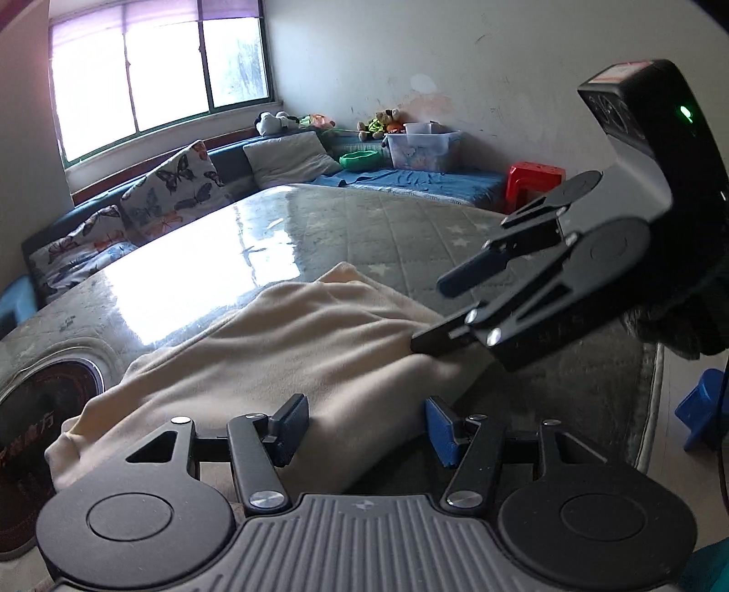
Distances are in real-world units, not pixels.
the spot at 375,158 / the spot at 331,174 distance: 12.1 in
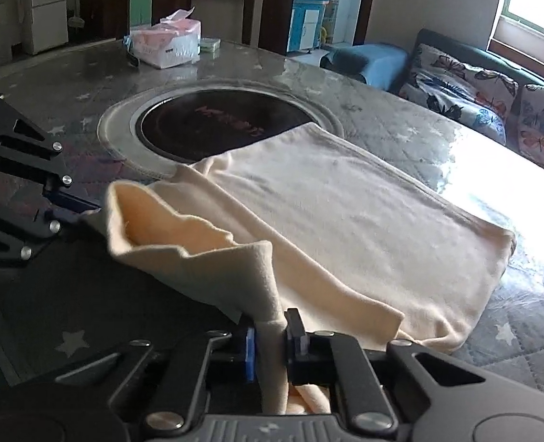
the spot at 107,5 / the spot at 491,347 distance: 180.5 in
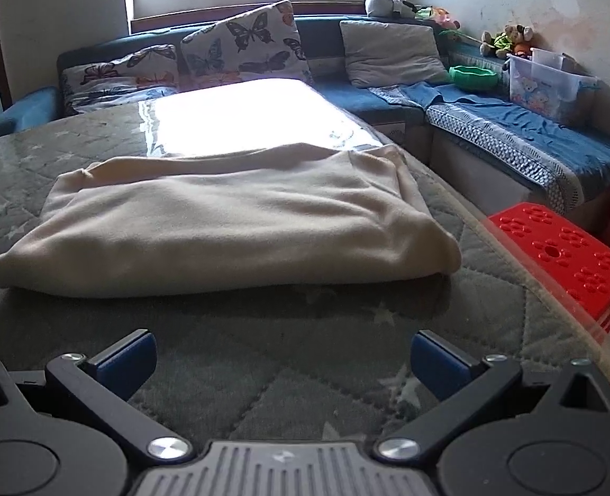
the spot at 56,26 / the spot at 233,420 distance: 90.9 in
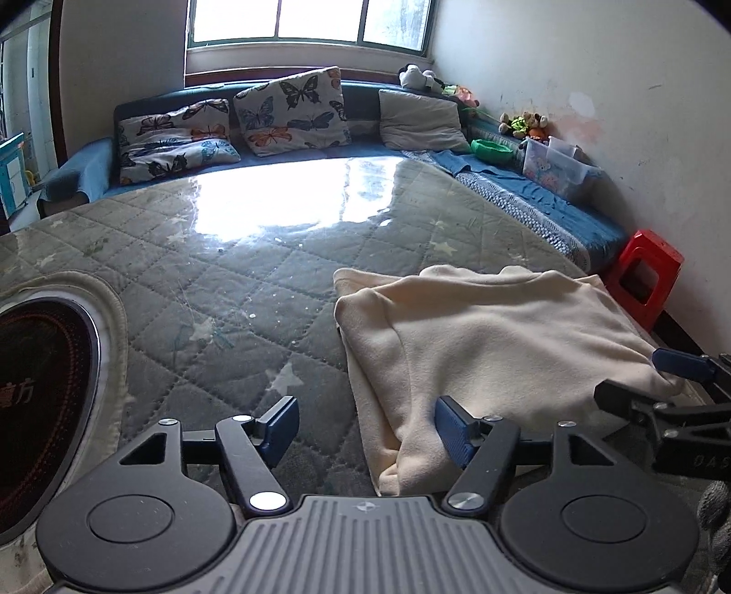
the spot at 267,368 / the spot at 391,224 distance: 8.9 in
